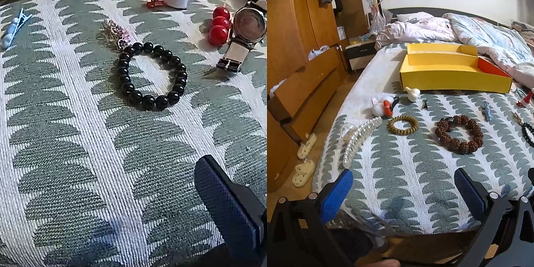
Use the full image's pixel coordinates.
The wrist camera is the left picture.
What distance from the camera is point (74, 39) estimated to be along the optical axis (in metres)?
0.225

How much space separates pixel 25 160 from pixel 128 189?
0.211 ft

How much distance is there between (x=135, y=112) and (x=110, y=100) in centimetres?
2.0

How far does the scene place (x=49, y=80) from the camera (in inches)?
7.62

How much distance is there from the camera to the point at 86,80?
0.196 m

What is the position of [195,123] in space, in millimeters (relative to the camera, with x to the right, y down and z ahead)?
(43, -6, 181)

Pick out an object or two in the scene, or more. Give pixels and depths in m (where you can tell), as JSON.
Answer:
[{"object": "silver wristwatch", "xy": [242, 33], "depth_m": 0.241}, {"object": "green-and-white patterned bedspread", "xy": [51, 109], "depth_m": 0.176}, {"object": "glossy black bead bracelet", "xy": [152, 81]}]

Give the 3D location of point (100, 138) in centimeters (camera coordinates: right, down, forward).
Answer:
(-2.1, 0.4, 16.7)

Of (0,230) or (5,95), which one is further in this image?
(5,95)

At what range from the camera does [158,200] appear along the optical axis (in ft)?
0.501

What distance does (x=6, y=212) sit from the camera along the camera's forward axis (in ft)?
0.437

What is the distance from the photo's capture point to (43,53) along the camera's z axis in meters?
0.209

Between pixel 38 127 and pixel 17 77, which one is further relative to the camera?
pixel 17 77

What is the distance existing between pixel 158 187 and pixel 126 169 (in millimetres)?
22

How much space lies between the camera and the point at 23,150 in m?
0.155

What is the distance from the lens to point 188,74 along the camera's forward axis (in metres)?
0.211

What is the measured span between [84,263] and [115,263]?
18 millimetres

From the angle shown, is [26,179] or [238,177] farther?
[238,177]
